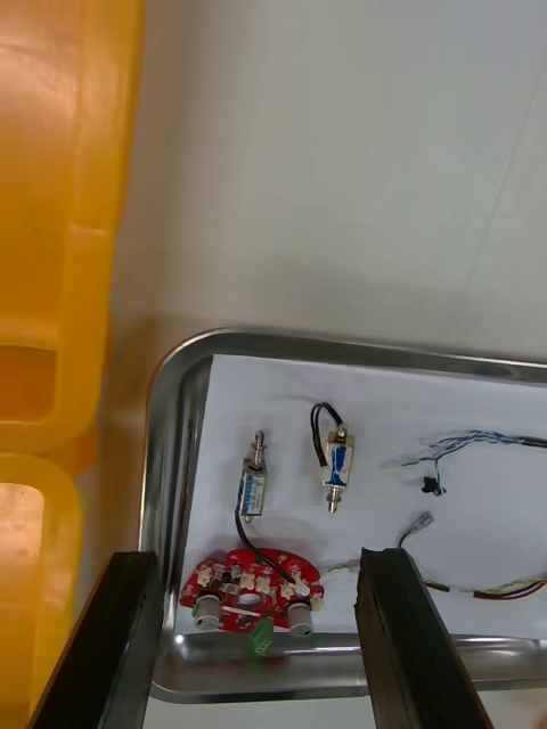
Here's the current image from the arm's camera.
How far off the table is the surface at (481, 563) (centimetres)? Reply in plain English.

Relative to the table, the height of the surface at (481, 563) is 0.0 centimeters.

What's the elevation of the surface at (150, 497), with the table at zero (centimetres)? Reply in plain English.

Relative to the table, the height of the surface at (150, 497) is 2.4 centimeters.

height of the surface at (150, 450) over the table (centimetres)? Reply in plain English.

The surface at (150, 450) is 2.4 centimeters above the table.

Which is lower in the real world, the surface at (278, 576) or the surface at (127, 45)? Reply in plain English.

Of the surface at (278, 576) and the surface at (127, 45), the surface at (278, 576) is lower.

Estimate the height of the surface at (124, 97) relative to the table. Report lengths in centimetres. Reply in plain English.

Relative to the table, the height of the surface at (124, 97) is 6.7 centimeters.

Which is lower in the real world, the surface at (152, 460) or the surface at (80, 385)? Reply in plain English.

Of the surface at (152, 460) and the surface at (80, 385), the surface at (152, 460) is lower.

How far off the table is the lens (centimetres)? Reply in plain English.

The camera is 23.3 centimeters above the table.

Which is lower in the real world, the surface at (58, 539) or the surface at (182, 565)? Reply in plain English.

Of the surface at (58, 539) and the surface at (182, 565), the surface at (182, 565) is lower.

